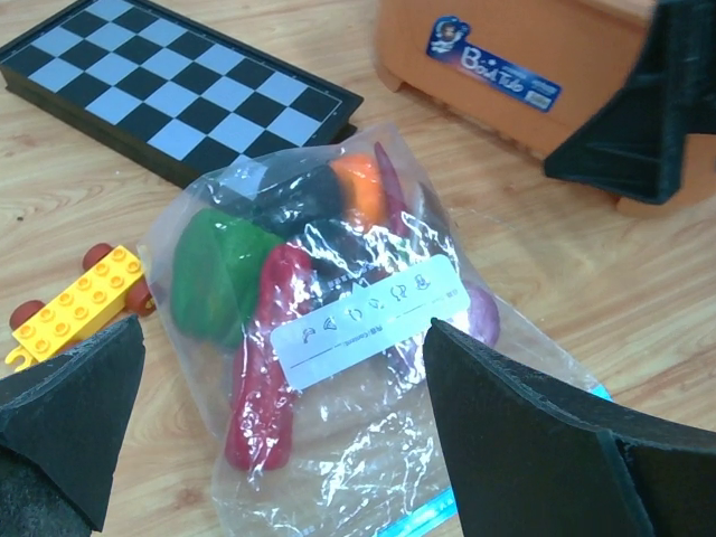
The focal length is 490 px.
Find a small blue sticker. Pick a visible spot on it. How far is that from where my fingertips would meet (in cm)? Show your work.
Where the fingertips would meet: at (283, 330), depth ≈ 14.9 cm
Small blue sticker: at (452, 50), depth ≈ 41.2 cm
Ahead = object depth − fingertip depth = 41.2 − 14.9 = 26.3 cm
Right of the fingertips ≈ 14.2 cm
Down from the fingertips ≈ -20.8 cm
Straight-line distance = √(ahead² + right² + down²) = √(26.3² + 14.2² + (-20.8)²) = 36.4 cm
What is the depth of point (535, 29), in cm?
36.0
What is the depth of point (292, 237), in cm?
31.4
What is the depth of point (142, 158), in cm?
42.0
